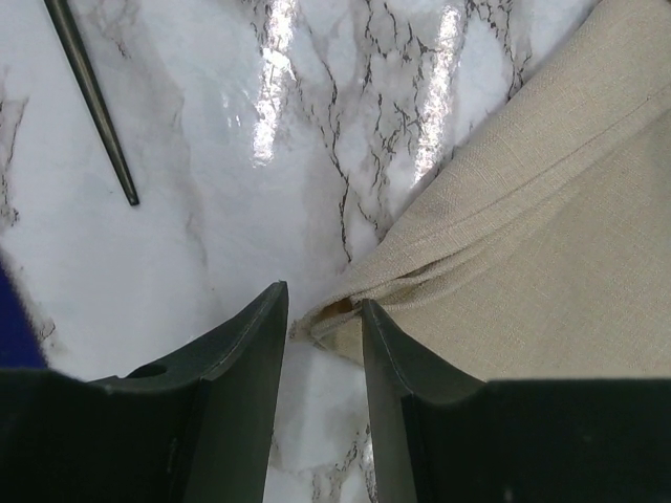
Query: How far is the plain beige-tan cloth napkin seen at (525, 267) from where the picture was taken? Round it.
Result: Approximately 19 cm.
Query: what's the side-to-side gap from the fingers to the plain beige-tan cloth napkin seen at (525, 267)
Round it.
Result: 10 cm right.
